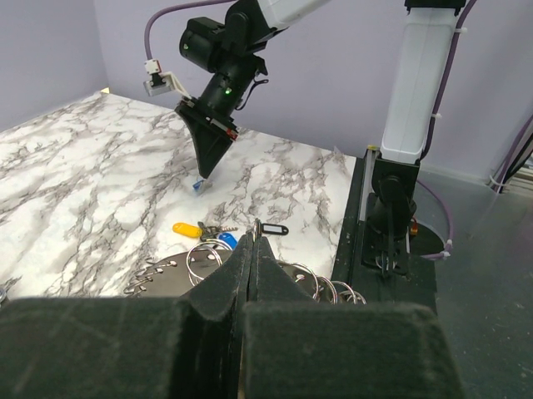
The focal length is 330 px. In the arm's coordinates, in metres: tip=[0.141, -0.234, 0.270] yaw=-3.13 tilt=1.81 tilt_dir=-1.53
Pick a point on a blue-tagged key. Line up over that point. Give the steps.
Blue-tagged key: at (226, 237)
Where the gripper would land: below the image
Offset right in the image ≈ -0.031 m
Offset up in the image ≈ 0.267 m
Image right, in the arm's axes = (cos(yaw), sin(yaw)) = (cos(-3.13), sin(-3.13)) = (-1.000, -0.012)
Image up, in the arm's axes = (-sin(yaw), cos(yaw)) = (0.012, -1.000)
Move = offset right × image right + offset up × image up = -0.031 × (-1.000, -0.012) + 0.267 × (0.012, -1.000) = (0.034, -0.267) m
Goal = tip + move = (0.141, -0.234) + (0.034, -0.267) = (0.175, -0.501) m
Distance to move = √(0.034² + (-0.267)²) = 0.269 m
Lined up already (within 0.02 m)? 0.269 ≥ 0.02, so no
